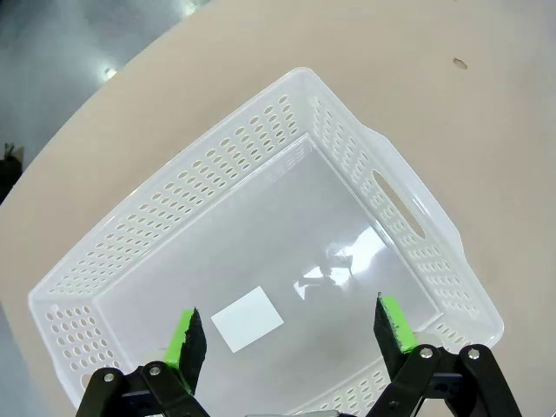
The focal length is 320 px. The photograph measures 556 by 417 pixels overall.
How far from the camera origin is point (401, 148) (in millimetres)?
243

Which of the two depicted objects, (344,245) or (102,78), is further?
(102,78)

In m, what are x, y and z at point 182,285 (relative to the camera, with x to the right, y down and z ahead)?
(-0.081, 0.061, 0.254)

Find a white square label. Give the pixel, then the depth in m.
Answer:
(248, 317), 0.242 m

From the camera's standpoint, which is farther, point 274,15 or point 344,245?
point 274,15

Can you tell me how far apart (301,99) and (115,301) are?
24.1 cm

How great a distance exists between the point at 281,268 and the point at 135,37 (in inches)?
65.43

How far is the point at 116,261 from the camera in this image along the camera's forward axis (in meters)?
0.24

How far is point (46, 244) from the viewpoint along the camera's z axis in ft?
0.94

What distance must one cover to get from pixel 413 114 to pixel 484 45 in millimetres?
132

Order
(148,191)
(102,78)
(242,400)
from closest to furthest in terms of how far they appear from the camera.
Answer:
(148,191)
(242,400)
(102,78)

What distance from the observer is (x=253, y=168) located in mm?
255

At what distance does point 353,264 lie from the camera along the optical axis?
23.6cm

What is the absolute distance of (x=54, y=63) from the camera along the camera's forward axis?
1.46m

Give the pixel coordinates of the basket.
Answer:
(395, 166)

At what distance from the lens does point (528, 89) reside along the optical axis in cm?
22.9

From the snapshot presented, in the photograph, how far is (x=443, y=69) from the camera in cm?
24.6

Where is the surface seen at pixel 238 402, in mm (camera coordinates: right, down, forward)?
(-33, 161, 233)

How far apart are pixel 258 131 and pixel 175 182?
6.7cm
